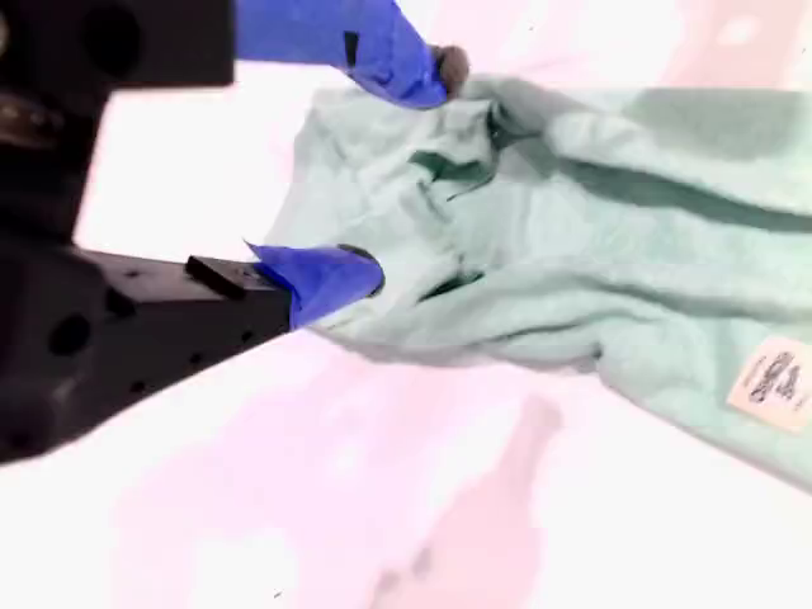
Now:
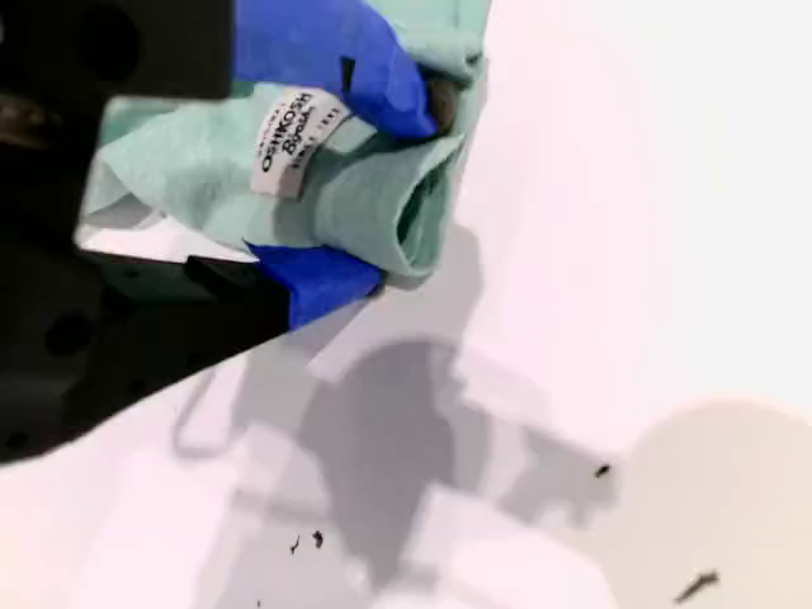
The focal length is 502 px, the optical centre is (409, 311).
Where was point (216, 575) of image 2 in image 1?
out of view
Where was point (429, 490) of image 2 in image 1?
out of view
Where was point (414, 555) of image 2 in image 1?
out of view
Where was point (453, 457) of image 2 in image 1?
out of view
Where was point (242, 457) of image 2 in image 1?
[674, 533]
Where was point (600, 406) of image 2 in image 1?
out of view
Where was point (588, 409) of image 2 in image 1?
out of view
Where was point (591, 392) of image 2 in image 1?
out of view
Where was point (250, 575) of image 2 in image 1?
out of view
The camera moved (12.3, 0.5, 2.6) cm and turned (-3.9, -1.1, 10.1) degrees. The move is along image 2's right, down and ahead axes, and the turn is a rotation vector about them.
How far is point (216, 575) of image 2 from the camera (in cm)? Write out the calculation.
In image 1: out of view, so can't triangulate
Depth ≈ 11.9 cm
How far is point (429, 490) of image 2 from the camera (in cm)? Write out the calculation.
In image 1: out of view, so can't triangulate
Depth ≈ 8.2 cm
